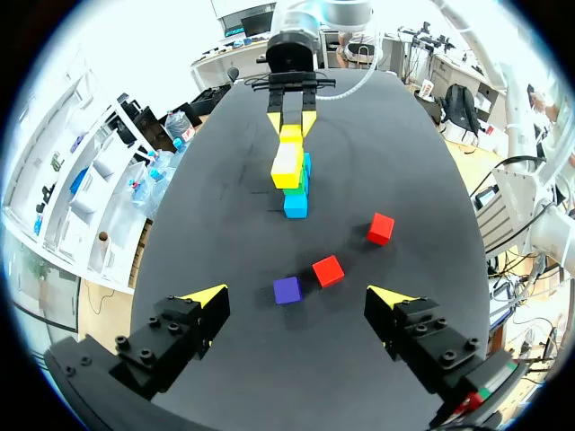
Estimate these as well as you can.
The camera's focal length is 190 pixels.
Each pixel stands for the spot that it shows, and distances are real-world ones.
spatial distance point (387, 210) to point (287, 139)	7.4 inches
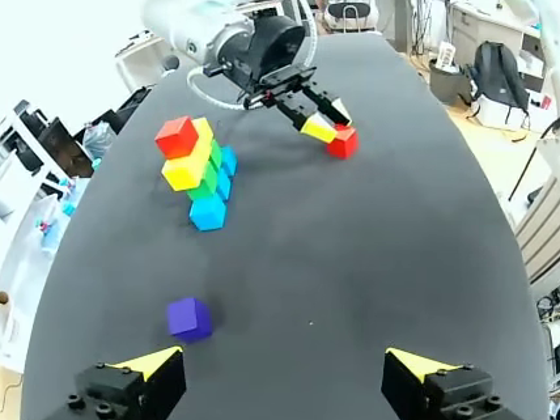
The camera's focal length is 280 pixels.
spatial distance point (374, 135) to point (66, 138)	83.1 inches
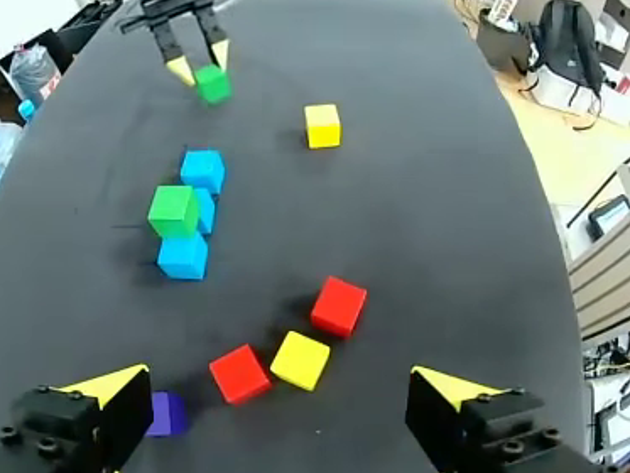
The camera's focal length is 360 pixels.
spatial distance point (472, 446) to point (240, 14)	24.6 inches
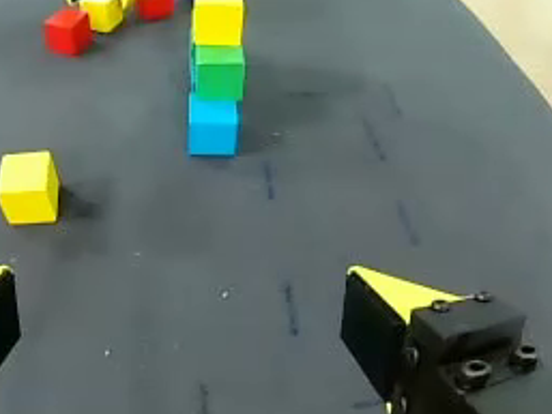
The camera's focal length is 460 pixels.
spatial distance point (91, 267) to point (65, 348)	2.0 inches
